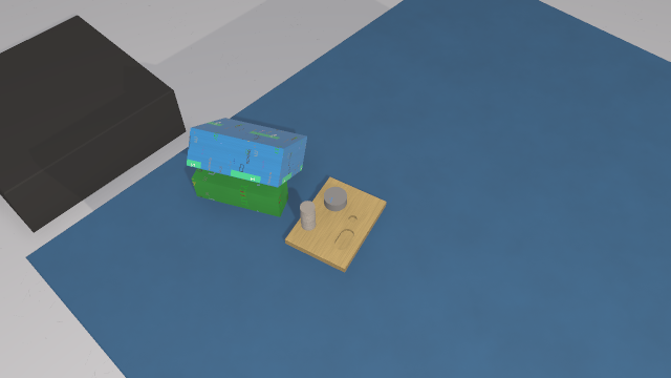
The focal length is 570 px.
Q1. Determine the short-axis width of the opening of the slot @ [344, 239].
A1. around 17 mm

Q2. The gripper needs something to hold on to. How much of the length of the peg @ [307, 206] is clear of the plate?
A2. around 37 mm

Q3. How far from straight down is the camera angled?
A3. around 37 degrees

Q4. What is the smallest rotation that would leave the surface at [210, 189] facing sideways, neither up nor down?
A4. around 0 degrees

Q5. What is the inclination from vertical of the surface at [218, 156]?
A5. around 38 degrees

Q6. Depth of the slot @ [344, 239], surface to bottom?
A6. around 4 mm

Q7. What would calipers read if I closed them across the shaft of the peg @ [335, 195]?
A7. around 29 mm

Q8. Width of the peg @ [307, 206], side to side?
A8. around 18 mm

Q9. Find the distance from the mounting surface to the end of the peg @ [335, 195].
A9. around 12 mm

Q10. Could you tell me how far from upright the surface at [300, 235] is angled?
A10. around 89 degrees

